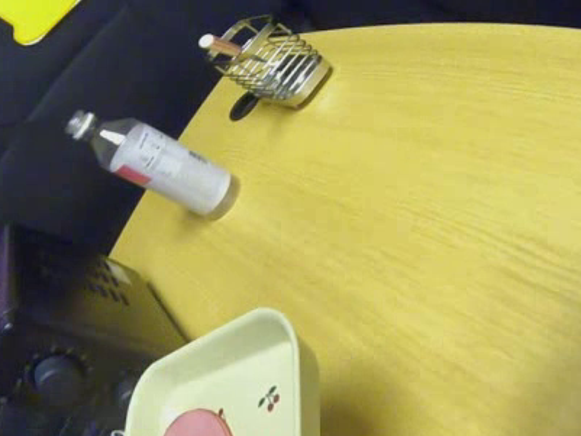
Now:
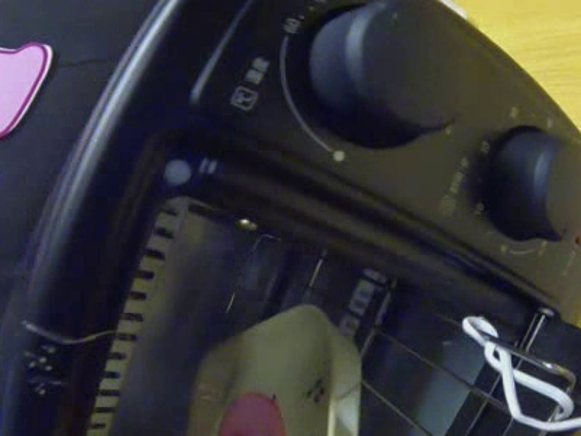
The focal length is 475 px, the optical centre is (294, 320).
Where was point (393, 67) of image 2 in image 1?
[49, 375]
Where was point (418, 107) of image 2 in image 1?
[59, 384]
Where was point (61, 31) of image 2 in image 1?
out of view
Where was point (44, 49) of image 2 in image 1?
out of view
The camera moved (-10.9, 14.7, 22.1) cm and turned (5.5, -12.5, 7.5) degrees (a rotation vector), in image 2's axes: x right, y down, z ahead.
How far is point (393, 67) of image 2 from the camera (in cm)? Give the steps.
Match in image 1: (49, 375)
Lens distortion: too large to triangulate
Estimated depth ≈ 8.4 cm
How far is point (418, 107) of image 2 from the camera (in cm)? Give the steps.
Match in image 1: (59, 384)
Lens distortion: too large to triangulate
Estimated depth ≈ 8.9 cm
